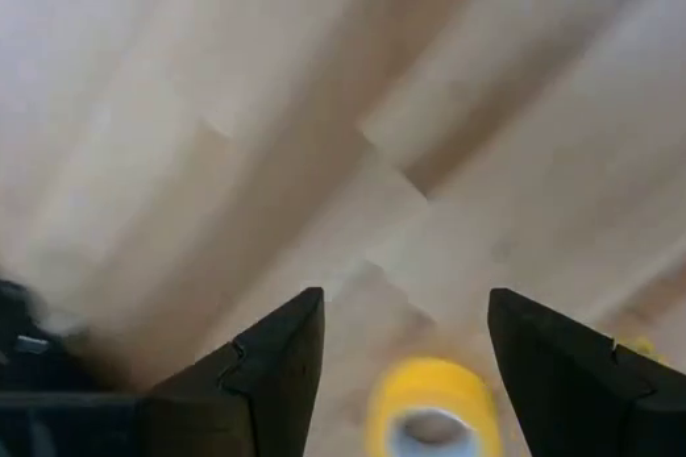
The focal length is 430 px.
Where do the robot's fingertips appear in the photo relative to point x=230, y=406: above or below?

above

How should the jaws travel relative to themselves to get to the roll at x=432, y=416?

right by 0.020 m, down by 0.091 m, forward by 0.061 m

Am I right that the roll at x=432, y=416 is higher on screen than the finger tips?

no

